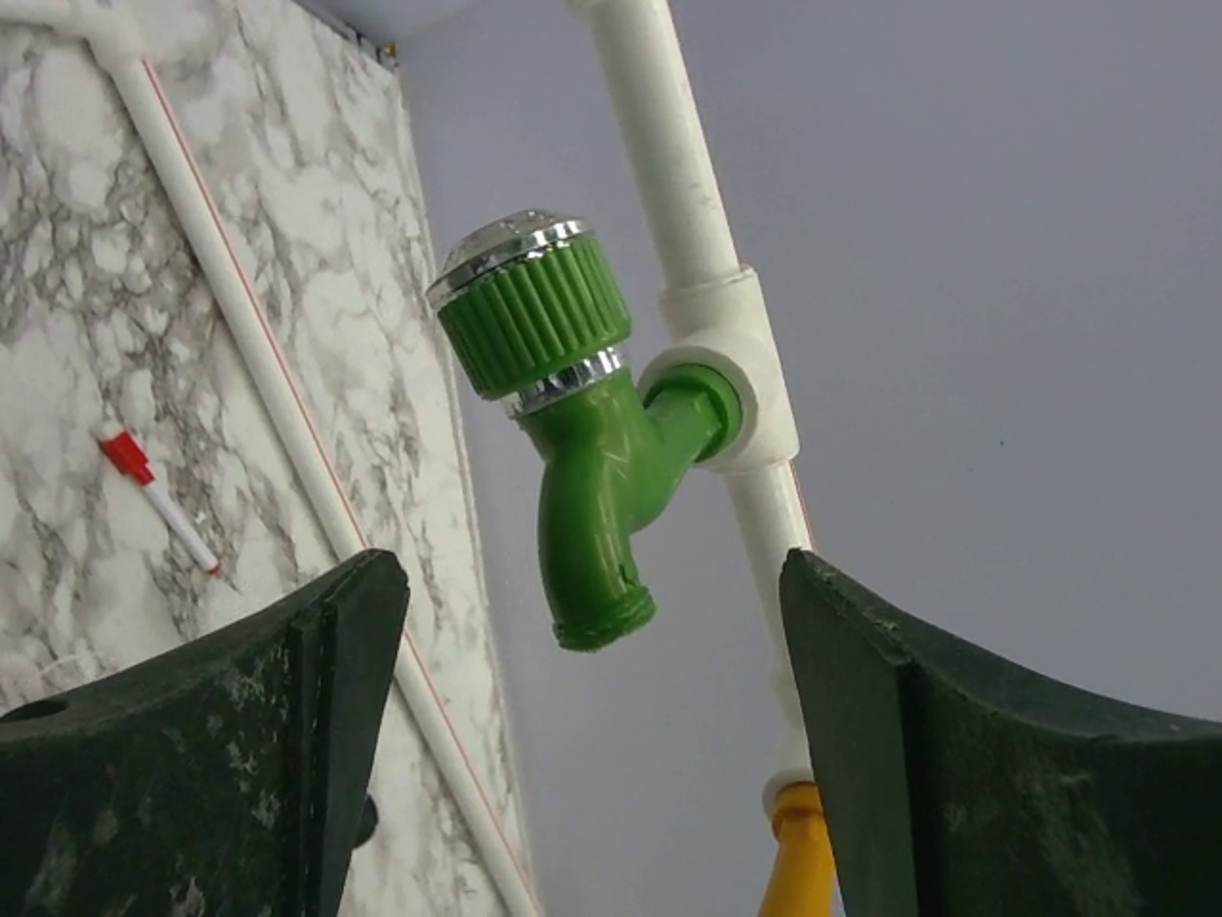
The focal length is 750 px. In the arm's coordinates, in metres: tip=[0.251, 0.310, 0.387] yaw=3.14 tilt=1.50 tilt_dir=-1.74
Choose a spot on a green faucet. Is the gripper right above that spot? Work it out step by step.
Green faucet: at (583, 457)
Where the gripper would land: (587, 562)
Offset right in the image ≈ -0.010 m
Offset up in the image ≈ 0.018 m
Image right, in the arm's axes = (cos(yaw), sin(yaw)) = (cos(3.14), sin(3.14)) = (-1.000, 0.002)
Image up, in the arm's axes = (-sin(yaw), cos(yaw)) = (-0.002, -1.000)
Move = offset right · image right + offset up · image up = -0.010 · (-1.000, 0.002) + 0.018 · (-0.002, -1.000) = (0.010, -0.018) m
Target = tip + move = (0.251, 0.310) + (0.010, -0.018) = (0.261, 0.292) m
Length of the move = √(0.010² + (-0.018)²) = 0.021 m
Lined up (within 0.02 m)? 0.021 ≥ 0.02, so no
